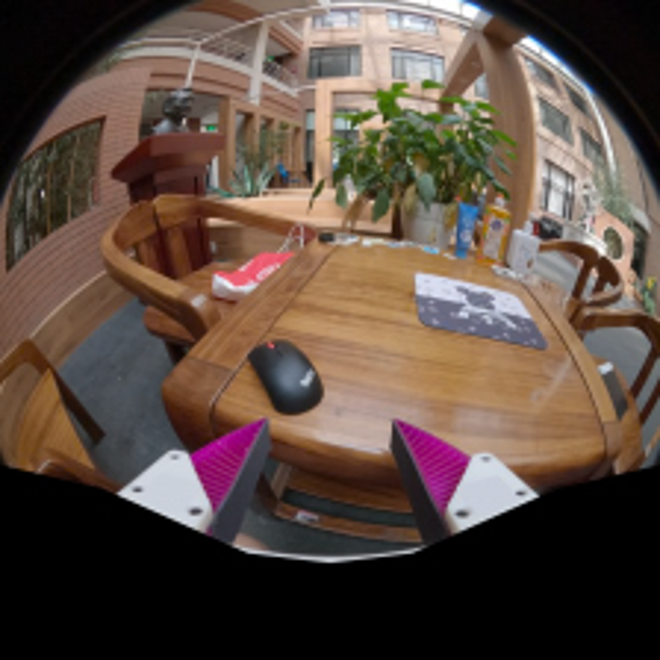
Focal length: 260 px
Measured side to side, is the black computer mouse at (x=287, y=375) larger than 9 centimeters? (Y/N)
N
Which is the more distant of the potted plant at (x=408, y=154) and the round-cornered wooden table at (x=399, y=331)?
The potted plant is the more distant one.
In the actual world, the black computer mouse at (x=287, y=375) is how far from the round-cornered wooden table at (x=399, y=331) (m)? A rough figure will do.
Roughly 0.18 meters in a straight line.
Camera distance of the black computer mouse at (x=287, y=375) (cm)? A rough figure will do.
Estimated at 24 centimeters.
